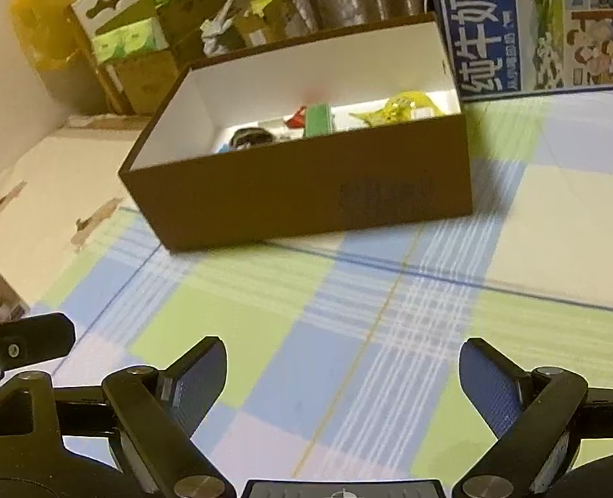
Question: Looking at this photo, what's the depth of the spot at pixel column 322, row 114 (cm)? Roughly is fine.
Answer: 55 cm

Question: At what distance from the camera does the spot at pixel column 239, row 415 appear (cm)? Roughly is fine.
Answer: 38 cm

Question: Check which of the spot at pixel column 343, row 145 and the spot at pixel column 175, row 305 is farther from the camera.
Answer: The spot at pixel column 175, row 305

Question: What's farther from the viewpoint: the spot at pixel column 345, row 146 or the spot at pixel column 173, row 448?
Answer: The spot at pixel column 345, row 146

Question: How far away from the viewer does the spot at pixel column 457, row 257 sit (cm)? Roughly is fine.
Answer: 43 cm

